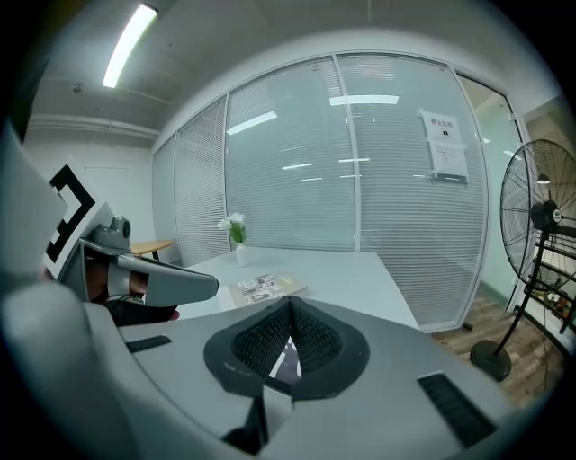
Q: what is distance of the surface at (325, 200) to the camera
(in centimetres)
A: 85.1
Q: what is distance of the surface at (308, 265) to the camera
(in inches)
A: 26.0
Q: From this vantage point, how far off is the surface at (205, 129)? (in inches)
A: 45.4
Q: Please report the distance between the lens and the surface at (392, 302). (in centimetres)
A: 31.5
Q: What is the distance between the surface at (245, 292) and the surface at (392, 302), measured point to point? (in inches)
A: 17.4
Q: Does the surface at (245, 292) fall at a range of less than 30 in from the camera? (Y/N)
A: Y
